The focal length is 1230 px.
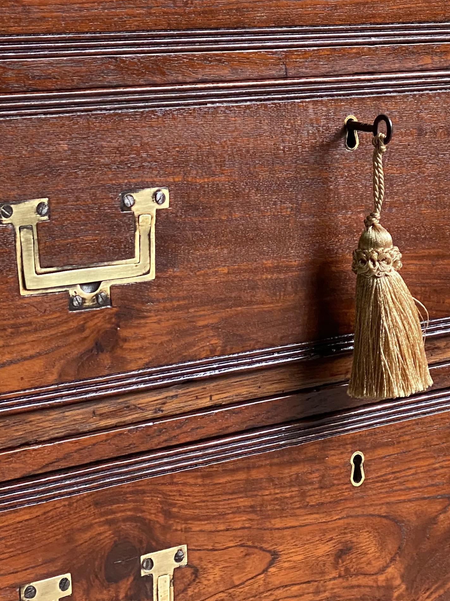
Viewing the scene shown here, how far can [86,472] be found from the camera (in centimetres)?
108

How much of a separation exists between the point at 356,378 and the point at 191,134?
27cm

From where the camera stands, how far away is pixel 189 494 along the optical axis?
1124 millimetres

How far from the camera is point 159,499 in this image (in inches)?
43.7

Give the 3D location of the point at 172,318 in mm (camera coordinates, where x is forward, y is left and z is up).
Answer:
(1093, 47, -16)

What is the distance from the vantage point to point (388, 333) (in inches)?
43.5

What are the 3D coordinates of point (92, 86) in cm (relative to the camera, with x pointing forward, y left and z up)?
(103, 11, 18)

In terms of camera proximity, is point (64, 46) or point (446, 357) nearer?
point (64, 46)

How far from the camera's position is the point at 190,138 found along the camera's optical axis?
3.54 ft

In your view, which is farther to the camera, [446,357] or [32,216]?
[446,357]

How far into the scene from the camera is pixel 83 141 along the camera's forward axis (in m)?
1.03

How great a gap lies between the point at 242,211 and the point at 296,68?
0.47ft

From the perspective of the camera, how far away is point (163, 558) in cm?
111

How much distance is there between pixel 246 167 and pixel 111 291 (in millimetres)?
169

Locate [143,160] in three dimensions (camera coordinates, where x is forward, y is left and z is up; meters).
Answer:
(1.06, 0.07, 0.12)

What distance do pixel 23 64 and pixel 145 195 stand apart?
15 centimetres

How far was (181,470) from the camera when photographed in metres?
1.12

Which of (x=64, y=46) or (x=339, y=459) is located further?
(x=339, y=459)

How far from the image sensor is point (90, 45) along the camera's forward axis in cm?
102

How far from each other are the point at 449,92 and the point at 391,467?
1.23 feet

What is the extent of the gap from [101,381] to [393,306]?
0.27m
